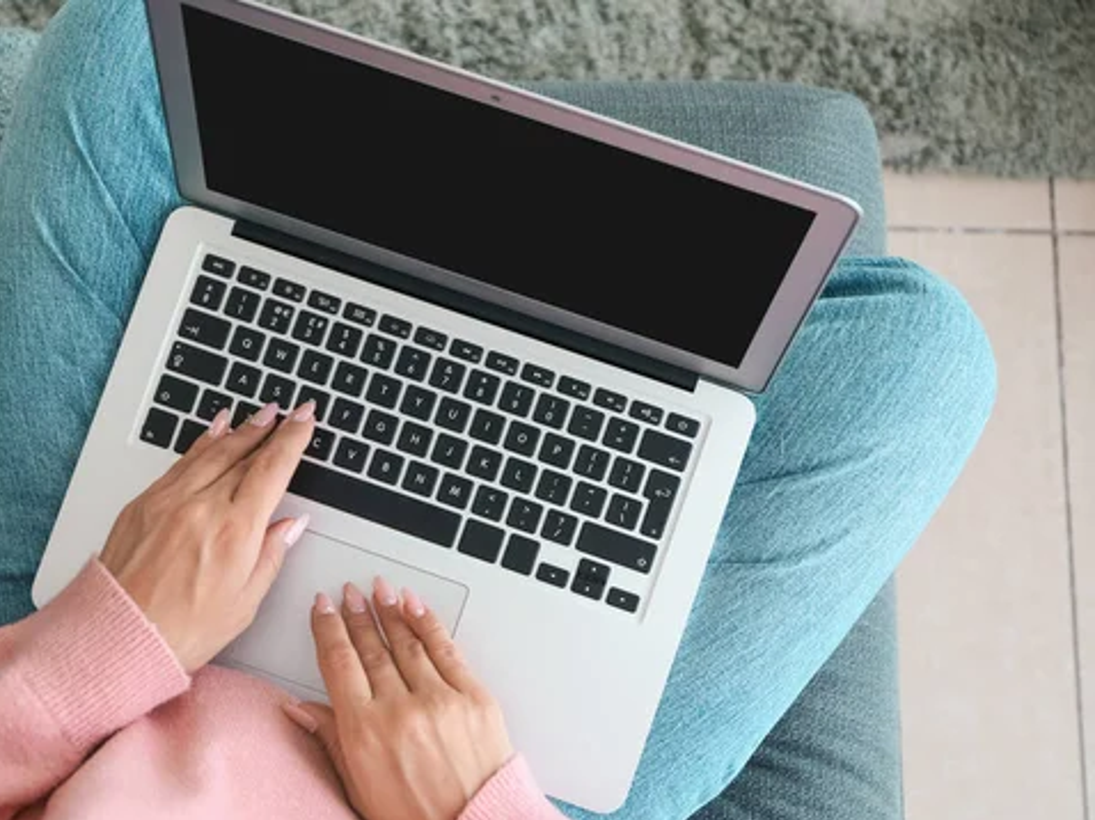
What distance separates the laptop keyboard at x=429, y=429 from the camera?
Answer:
103.3 centimeters
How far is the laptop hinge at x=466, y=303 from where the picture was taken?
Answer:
103.8 centimeters
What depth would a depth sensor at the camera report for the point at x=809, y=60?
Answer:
147.7 centimeters
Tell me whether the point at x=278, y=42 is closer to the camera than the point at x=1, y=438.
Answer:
yep
